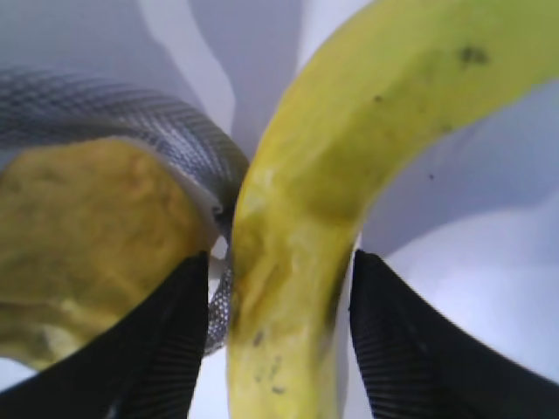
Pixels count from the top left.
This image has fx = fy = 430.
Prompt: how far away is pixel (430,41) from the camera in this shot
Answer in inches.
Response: Looks like 3.2 in.

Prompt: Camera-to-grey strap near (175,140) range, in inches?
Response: It's 5.2 in away.

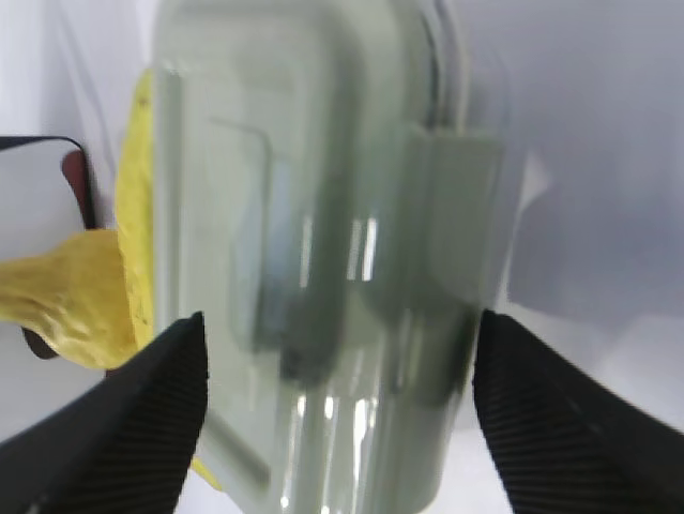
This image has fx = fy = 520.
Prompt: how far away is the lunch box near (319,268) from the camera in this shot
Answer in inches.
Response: Looks like 4.1 in.

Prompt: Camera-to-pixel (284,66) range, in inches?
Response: It's 4.0 in away.

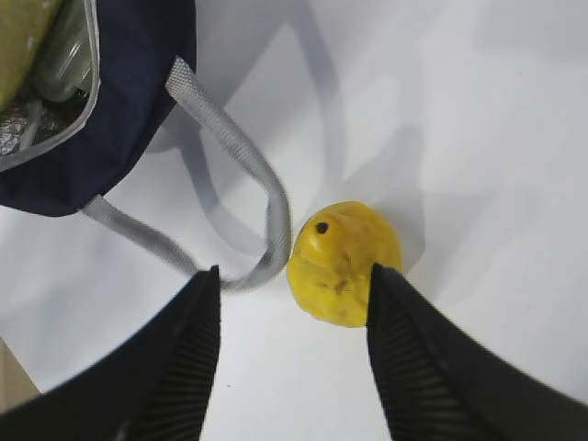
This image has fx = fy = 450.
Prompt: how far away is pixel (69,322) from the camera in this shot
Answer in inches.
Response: Looks like 15.7 in.

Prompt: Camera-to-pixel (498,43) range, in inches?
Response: It's 11.6 in away.

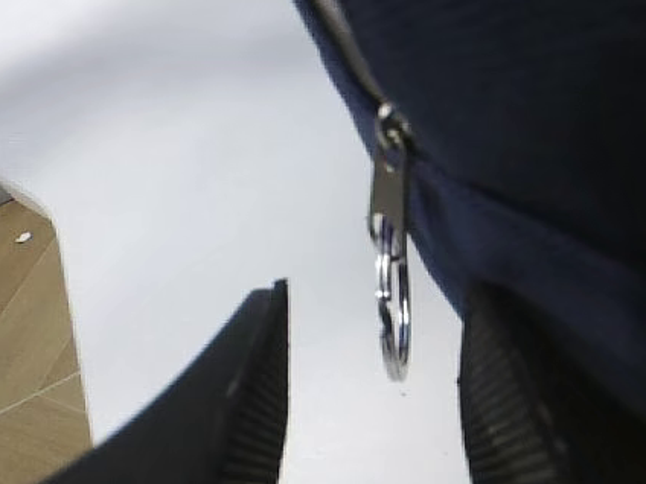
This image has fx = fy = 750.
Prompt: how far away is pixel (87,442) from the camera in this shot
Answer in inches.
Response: Looks like 40.9 in.

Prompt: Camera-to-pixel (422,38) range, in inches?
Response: It's 2.4 in away.

